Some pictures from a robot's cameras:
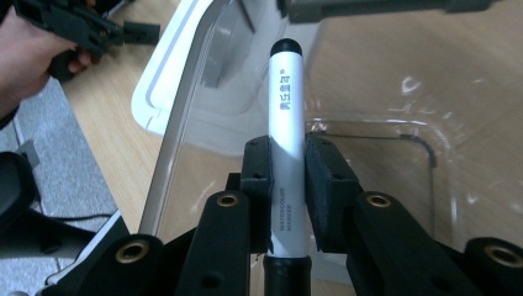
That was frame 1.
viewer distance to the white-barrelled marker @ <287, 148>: 9.8cm
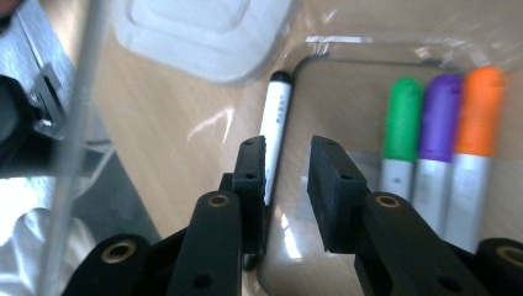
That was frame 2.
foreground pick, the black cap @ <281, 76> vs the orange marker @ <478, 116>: The orange marker
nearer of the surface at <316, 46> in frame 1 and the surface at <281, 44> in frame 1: The surface at <281, 44> in frame 1
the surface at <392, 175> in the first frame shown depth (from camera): 20.1cm
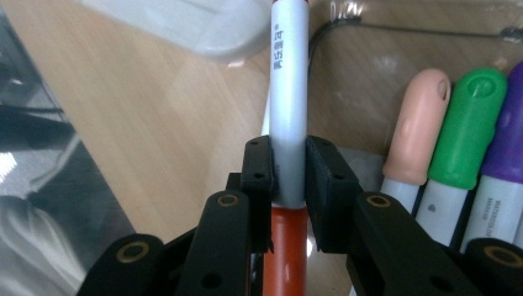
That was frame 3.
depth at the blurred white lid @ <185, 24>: 15.3cm
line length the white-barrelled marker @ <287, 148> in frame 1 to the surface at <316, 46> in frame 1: 19.0cm
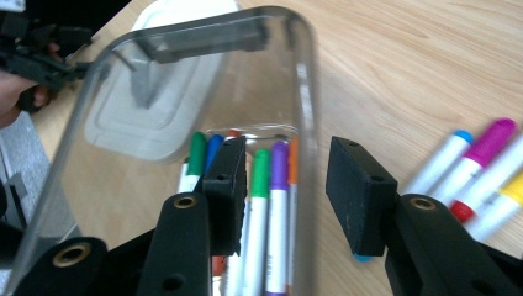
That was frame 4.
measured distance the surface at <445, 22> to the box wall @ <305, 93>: 23.2cm
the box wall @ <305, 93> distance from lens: 13.9cm
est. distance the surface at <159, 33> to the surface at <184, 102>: 13.0cm
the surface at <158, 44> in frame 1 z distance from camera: 30.2cm
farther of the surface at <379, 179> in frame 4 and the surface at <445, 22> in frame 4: The surface at <445, 22> in frame 4
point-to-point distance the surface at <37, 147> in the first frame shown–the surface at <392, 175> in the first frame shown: 152.5cm
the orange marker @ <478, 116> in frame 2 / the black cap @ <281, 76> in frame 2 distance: 11.2cm
